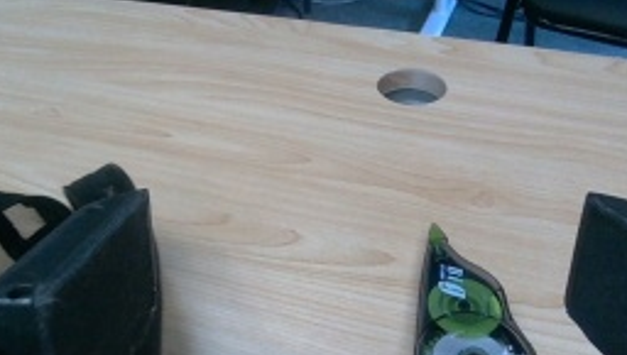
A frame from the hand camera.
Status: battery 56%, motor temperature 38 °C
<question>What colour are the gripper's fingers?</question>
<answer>Black</answer>
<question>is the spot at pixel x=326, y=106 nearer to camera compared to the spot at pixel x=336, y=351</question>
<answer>no</answer>
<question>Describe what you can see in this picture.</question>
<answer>Two dark gripper fingers are open above a light wood-grain table with a round hole in it, and a small black and green tape dispenser lies between them.</answer>
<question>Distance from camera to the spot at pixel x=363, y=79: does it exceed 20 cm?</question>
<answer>yes</answer>
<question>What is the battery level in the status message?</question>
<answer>The battery level is 56%.</answer>
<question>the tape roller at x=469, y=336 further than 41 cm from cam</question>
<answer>no</answer>
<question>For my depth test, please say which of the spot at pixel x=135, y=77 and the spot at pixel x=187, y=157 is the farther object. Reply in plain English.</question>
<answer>The spot at pixel x=135, y=77, by depth.</answer>
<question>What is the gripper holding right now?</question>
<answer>Nothing</answer>
